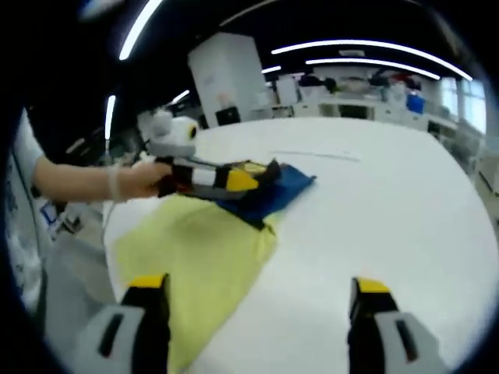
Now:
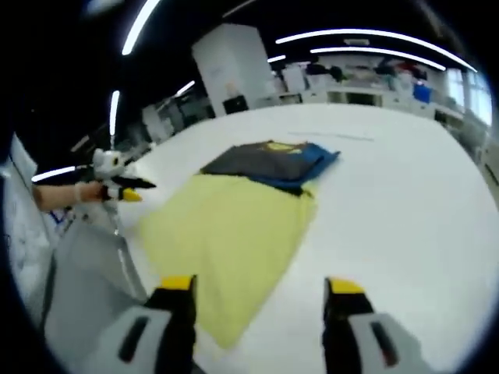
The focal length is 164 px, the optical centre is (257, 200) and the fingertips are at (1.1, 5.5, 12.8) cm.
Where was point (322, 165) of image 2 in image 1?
[292, 193]
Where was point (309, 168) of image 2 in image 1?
[276, 198]
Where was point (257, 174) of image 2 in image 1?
[225, 201]
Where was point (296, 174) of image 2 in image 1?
[261, 204]
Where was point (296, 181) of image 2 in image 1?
[259, 214]
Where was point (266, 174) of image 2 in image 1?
[233, 202]
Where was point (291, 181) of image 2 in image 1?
[254, 213]
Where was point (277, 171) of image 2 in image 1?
[243, 200]
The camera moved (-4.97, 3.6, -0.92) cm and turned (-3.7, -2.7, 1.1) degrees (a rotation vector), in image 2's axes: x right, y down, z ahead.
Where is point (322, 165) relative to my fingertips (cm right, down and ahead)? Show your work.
Match in image 1: (292, 193)
Lens distortion: too large to triangulate
Depth ≈ 28.5 cm
Right of the camera ≈ 12.2 cm
Down from the camera ≈ -6.7 cm
Offset = (right, down, depth) - fingertips = (12.2, -6.7, 28.5) - (1.1, 5.5, 12.8) = (11.1, -12.2, 15.7) cm
Between the fingers? no
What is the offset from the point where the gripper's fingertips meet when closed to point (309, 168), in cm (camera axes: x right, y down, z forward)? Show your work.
Match in image 1: (276, 198)
Lens distortion: too large to triangulate
Depth ≈ 28.5 cm
Right of the camera ≈ 9.7 cm
Down from the camera ≈ -5.9 cm
Offset = (right, down, depth) - fingertips = (9.7, -5.9, 28.5) - (1.1, 5.5, 12.8) = (8.6, -11.4, 15.7) cm
Between the fingers? no
